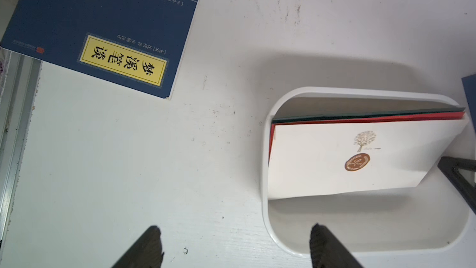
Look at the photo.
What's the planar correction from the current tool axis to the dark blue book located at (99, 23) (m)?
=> Left 0.166 m, up 0.066 m.
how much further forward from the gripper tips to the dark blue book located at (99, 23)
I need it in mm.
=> 205 mm.
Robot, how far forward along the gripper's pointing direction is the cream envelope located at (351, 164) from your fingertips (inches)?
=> 5.1 in.
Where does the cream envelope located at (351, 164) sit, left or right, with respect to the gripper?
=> Right.
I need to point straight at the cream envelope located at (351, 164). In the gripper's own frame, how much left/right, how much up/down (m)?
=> Right 0.125 m, down 0.067 m.
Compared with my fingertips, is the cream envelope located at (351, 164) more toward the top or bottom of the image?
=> Top.
